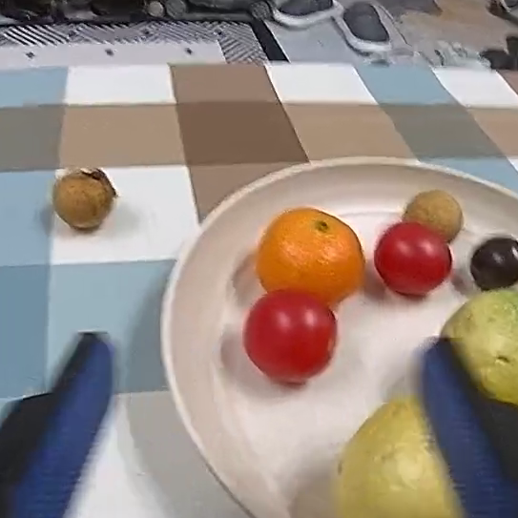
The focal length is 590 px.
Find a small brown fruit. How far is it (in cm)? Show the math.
Position in the image: (83, 197)
Opposite edges: (84, 168), (84, 233)
Size in the image = 233 - 168 = 65 px
True size: about 2.8 cm
Distance = focal length * true size / size in the image = 590 * 2.8 / 65 = 25.4 cm
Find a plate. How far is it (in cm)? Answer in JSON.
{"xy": [207, 405], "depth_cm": 17.4}
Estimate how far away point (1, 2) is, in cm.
147.5
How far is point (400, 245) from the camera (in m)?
0.227
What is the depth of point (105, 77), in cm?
35.8
